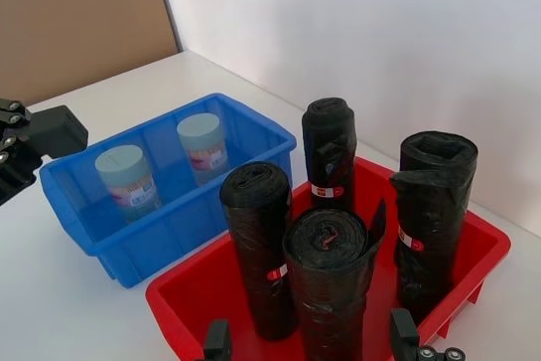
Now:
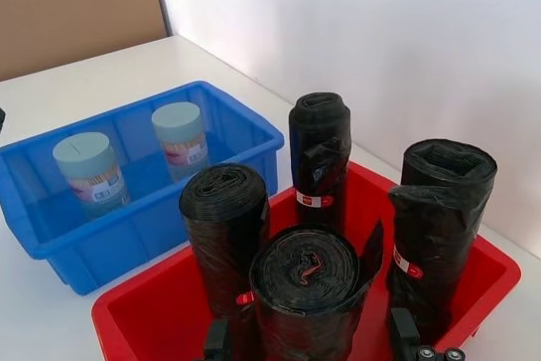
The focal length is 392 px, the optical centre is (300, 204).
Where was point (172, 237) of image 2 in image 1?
[202, 234]
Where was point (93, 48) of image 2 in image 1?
[112, 68]
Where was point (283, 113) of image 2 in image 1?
[293, 118]
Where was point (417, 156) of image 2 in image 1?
[411, 146]
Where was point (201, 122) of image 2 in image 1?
[220, 130]
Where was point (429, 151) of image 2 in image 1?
[421, 142]
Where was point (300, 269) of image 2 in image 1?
[321, 238]
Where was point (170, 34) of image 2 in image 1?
[181, 50]
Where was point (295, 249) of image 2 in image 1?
[316, 224]
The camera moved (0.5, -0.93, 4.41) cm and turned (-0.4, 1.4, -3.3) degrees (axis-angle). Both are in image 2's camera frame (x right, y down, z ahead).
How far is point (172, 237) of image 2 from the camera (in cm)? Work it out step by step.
In image 1: (202, 234)
Lens distortion: small
With the camera's turn undone = (202, 234) rotated by (0.4, -1.4, 3.3) degrees = (190, 225)
Parallax in x = 190 - 172 = 18 px
Pixels from centre = 190 - 300 = -110 px
Depth = (focal length * move right - pixels from centre * move ahead) / parallax = (392 * 0.5 - (-110) * 4.41) / 18 = (196 - (-485.1)) / 18 = 681.1 / 18 = 37.8 cm
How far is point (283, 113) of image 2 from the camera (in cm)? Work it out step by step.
In image 1: (293, 118)
Lens distortion: small
With the camera's turn undone = (293, 118) rotated by (0.4, -1.4, 3.3) degrees = (288, 115)
Parallax in x = 288 - 283 = 5 px, too small to triangulate
Depth by eye: about 55.6 cm
